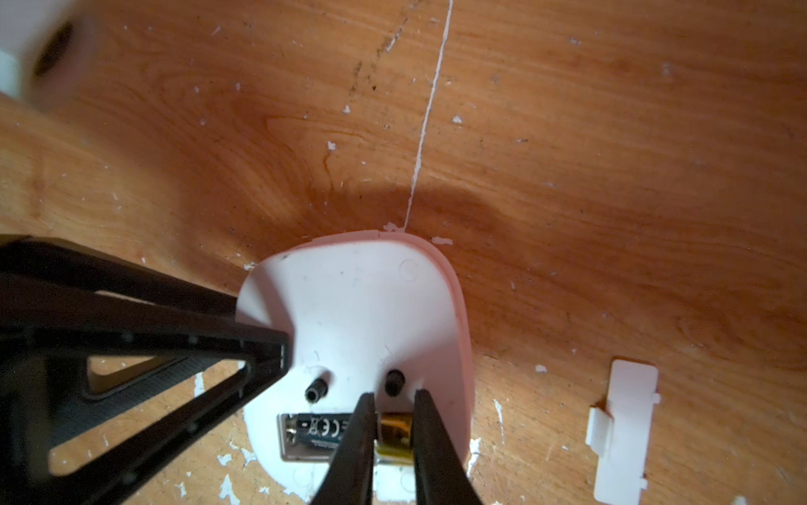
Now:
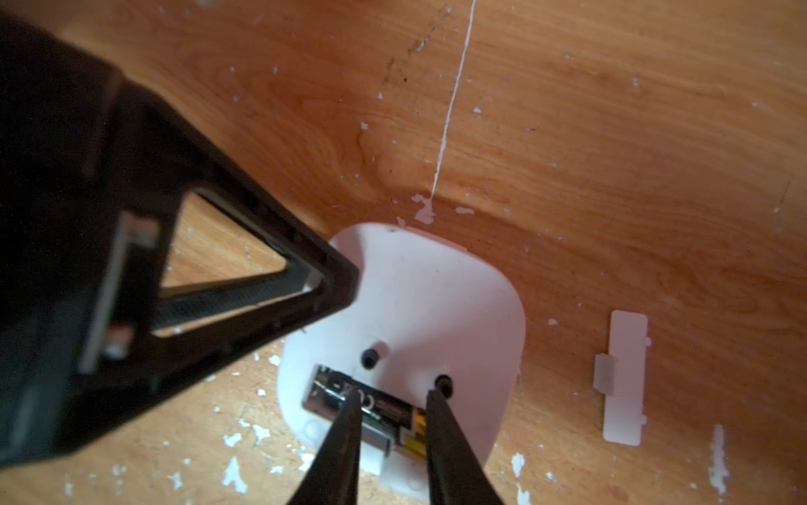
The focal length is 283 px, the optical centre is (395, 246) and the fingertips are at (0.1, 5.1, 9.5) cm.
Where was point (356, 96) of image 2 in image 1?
[321, 111]
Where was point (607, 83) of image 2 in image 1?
[626, 73]
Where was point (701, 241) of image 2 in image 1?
[741, 279]
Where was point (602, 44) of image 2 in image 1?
[623, 19]
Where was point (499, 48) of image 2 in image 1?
[485, 38]
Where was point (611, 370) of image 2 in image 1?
[607, 425]
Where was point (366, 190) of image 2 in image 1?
[336, 219]
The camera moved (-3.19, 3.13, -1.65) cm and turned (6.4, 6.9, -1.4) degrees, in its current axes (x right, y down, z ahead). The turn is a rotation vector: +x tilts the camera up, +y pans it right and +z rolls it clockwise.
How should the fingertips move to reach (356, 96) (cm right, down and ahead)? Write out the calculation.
Match in image 1: (321, 111)
Lens distortion: small
Corrected for the turn = (321, 111) rotated by (-6.4, -6.9, 1.4) degrees = (291, 142)
Shift in x = 291 − 356 = -65 px
Pixels from centre = 291 − 395 = -104 px
Depth = (focal length × move right − pixels from centre × move ahead) / shift = (283 × (-3.19) − (-104) × (-1.65)) / (-65) = (-902.77 − 171.6) / (-65) = -1074.37 / (-65) = 16.5 cm
Right of the camera ≈ -2.3 cm
Down from the camera ≈ -8.2 cm
From the fingertips = (right, down, depth) − fingertips = (-2.3, -8.2, 16.5) − (0.1, 5.1, 9.5) = (-2.4, -13.3, 7.0) cm
Between the fingers? no
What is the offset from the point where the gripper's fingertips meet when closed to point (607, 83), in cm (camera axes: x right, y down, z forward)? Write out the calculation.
Match in image 1: (626, 73)
Lens distortion: small
Corrected for the turn = (626, 73) rotated by (-6.4, -6.9, 1.4) degrees = (567, 130)
Shift in y = 130 − 83 = 47 px
Pixels from centre = 130 − 246 = -116 px
Depth = (focal length × move down − pixels from centre × move ahead) / shift = (283 × 3.13 − (-116) × (-1.65)) / 47 = (885.79 − 191.4) / 47 = 694.39 / 47 = 14.8 cm
Right of the camera ≈ 11.1 cm
Down from the camera ≈ -8.0 cm
From the fingertips = (right, down, depth) − fingertips = (11.1, -8.0, 14.8) − (0.1, 5.1, 9.5) = (11.0, -13.1, 5.3) cm
Between the fingers? no
